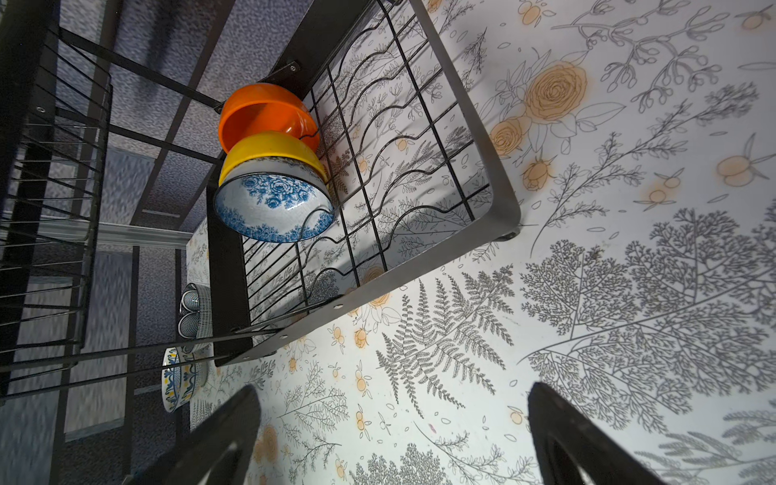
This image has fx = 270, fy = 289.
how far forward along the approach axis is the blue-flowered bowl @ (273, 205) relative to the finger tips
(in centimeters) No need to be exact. 26 cm.
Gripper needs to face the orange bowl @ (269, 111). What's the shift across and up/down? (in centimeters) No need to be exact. 16 cm to the left; 8 cm up.
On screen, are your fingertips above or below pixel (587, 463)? Above.
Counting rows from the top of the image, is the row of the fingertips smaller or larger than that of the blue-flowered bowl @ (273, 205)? Larger.
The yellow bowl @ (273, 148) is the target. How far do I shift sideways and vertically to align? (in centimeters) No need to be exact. 12 cm to the left; 5 cm up.
